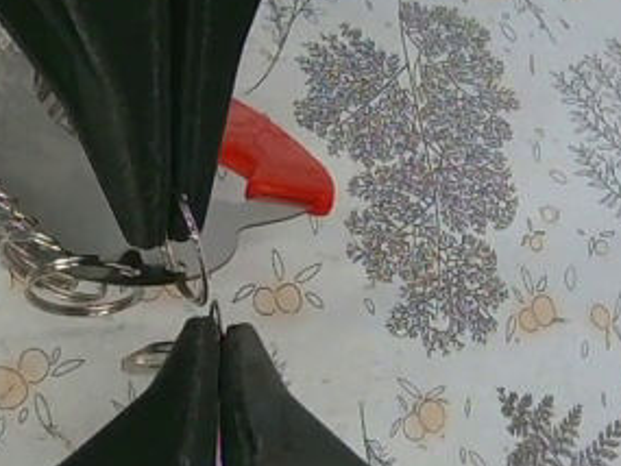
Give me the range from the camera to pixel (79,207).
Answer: 255 millimetres
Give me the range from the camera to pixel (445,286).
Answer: 296 millimetres
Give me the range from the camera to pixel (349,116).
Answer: 299 millimetres
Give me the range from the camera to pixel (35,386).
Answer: 237 millimetres
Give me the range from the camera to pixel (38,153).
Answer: 255 millimetres
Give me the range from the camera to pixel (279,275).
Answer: 274 millimetres
